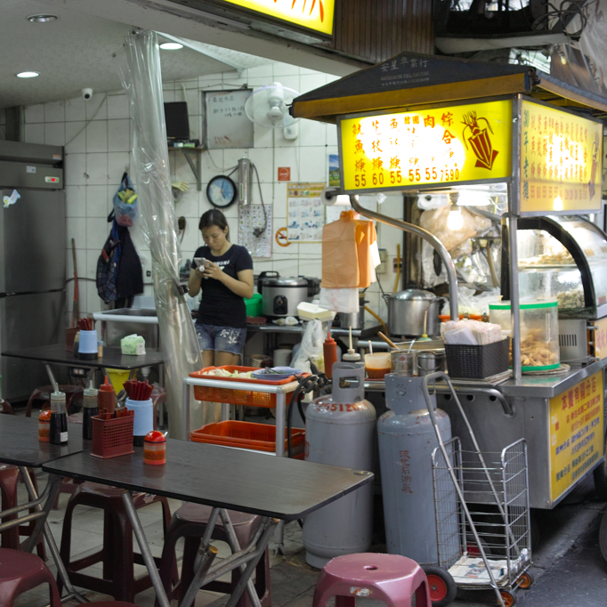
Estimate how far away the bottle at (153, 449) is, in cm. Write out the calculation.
Edge pixels: (154, 430), (154, 465)
True size: about 11.1 cm
Apparent size = 465 - 430 = 35 px
Focal length: about 1040 px
Depth = focal length * true size / apparent size = 1040 * 11.1 / 35 = 329.8 cm
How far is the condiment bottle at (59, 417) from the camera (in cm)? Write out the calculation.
Edge pixels: (58, 391), (58, 444)
True size: about 18.6 cm
Apparent size = 444 - 391 = 53 px
Depth = focal length * true size / apparent size = 1040 * 18.6 / 53 = 365.0 cm
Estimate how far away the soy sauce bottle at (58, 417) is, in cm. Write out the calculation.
Edge pixels: (59, 391), (59, 444)
True size: about 18.5 cm
Apparent size = 444 - 391 = 53 px
Depth = focal length * true size / apparent size = 1040 * 18.5 / 53 = 363.0 cm
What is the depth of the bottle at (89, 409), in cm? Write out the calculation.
Edge pixels: (91, 379), (90, 439)
True size: about 22.9 cm
Apparent size = sqrt((91 - 90)^2 + (439 - 379)^2) = 60 px
Depth = focal length * true size / apparent size = 1040 * 22.9 / 60 = 396.9 cm
